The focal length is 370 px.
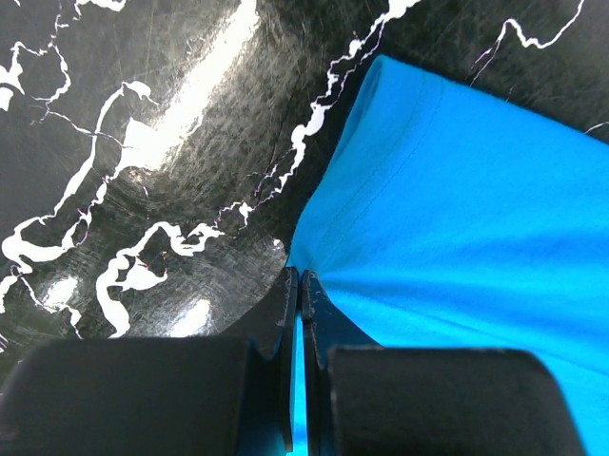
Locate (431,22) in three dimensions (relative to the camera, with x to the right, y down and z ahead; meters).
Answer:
(0.040, -0.067, 0.117)

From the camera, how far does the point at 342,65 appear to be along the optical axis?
0.403 feet

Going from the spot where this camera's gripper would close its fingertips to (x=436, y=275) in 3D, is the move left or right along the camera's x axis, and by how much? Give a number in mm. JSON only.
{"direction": "right", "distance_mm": 59}

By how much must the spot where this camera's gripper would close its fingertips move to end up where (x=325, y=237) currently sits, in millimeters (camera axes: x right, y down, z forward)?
(10, -17, -1)

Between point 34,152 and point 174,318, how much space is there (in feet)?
0.30

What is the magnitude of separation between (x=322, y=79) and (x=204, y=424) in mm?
117

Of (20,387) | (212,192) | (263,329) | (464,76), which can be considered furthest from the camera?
(212,192)

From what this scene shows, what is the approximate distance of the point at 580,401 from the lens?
206 mm

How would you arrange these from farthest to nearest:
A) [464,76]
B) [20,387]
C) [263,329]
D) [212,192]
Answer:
1. [212,192]
2. [464,76]
3. [263,329]
4. [20,387]

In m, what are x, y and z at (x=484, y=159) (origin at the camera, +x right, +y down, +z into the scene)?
(0.066, -0.027, 0.135)

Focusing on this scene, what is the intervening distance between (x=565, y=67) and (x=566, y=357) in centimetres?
14.9

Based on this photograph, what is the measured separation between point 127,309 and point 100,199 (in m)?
0.06

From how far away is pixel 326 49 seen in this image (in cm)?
12.1

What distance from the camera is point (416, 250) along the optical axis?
0.15 metres

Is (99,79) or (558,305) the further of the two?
(558,305)

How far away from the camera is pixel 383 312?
171mm

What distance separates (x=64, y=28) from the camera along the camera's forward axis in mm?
118

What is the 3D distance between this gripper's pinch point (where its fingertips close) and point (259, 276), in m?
0.03

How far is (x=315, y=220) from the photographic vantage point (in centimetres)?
14.7

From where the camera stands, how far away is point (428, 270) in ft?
0.52

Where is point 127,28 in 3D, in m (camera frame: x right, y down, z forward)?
(-0.057, -0.065, 0.118)

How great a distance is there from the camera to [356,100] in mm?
128

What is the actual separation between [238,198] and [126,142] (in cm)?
4.5

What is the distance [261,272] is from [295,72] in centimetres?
8.4

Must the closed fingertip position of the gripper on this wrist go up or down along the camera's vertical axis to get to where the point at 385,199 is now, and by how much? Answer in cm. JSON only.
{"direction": "up", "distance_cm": 3.2}

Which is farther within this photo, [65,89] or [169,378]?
[65,89]

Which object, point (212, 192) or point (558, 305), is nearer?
point (212, 192)
